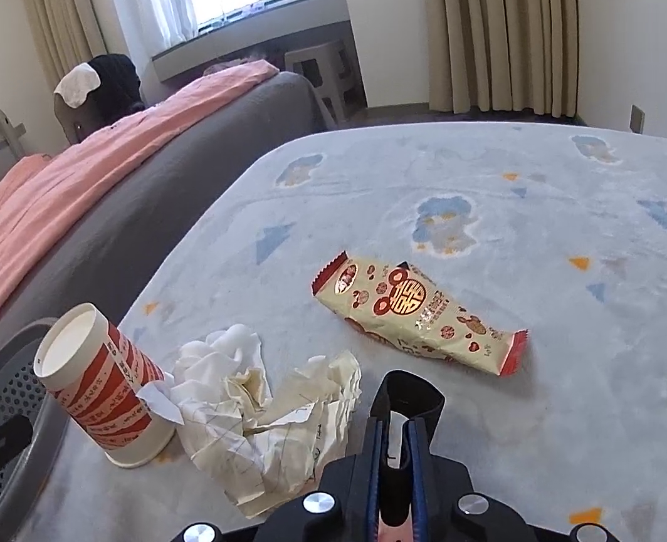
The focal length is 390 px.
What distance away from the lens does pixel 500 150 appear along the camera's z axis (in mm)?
378

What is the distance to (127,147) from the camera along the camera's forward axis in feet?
2.100

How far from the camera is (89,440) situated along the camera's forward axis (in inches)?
8.47

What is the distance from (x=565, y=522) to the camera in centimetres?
11.1

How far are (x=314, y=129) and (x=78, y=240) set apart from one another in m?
0.773

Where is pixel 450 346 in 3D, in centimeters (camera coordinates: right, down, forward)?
(5.6, 3.5, 17.5)

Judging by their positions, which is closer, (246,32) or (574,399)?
(574,399)

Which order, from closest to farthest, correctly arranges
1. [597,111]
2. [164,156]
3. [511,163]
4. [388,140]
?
[511,163] → [388,140] → [164,156] → [597,111]

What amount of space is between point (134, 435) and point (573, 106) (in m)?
1.939

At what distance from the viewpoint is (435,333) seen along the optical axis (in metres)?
0.182

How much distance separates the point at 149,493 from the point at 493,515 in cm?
19.5

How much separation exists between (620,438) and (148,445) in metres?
0.252

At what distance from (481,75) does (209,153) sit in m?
1.371

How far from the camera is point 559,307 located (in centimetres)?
20.0

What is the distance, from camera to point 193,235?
39.1cm

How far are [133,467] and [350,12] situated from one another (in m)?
2.017

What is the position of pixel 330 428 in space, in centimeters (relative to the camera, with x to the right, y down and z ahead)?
(-0.3, 6.5, 15.1)

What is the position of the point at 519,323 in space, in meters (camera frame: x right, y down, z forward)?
(0.106, 0.028, 0.200)

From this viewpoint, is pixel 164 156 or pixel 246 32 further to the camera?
pixel 246 32

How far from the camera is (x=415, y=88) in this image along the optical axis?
179.8 centimetres

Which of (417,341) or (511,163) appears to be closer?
(417,341)

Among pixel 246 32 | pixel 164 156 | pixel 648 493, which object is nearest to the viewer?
pixel 648 493

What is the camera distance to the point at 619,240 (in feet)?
0.756
